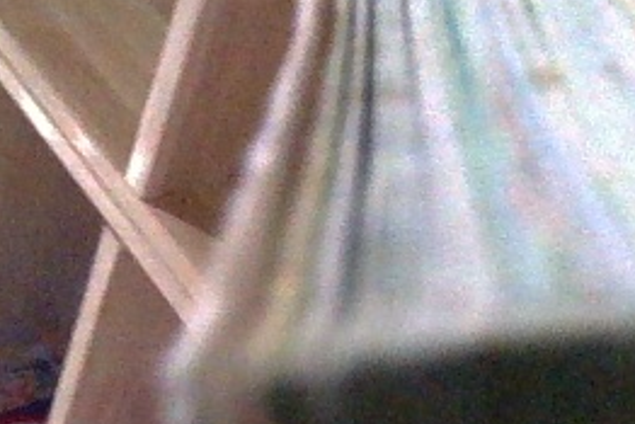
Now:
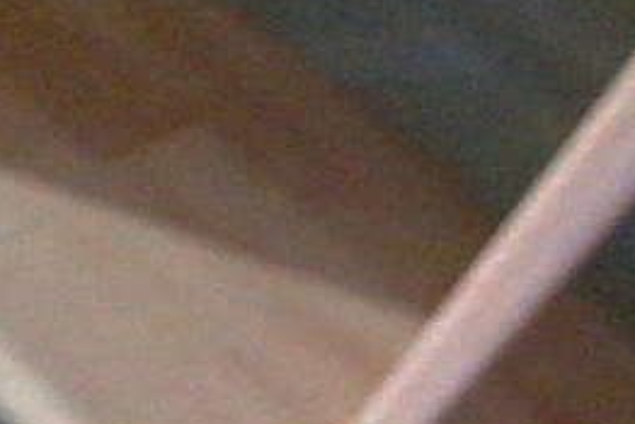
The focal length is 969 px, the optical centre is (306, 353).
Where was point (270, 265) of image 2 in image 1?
hidden
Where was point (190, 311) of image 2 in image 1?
out of view
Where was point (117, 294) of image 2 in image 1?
out of view
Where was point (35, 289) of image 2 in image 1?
hidden
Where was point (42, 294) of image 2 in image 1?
out of view
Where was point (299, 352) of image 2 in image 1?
out of view
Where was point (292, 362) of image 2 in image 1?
out of view
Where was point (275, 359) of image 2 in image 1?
out of view
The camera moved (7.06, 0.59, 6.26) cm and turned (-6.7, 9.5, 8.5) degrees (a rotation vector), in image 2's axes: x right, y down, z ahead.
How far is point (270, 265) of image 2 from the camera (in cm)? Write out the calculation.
Same point in image 1: hidden, so can't triangulate
Estimated depth ≈ 48.3 cm
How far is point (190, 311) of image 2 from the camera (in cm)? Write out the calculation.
Same point in image 1: out of view, so can't triangulate
Estimated depth ≈ 43.3 cm
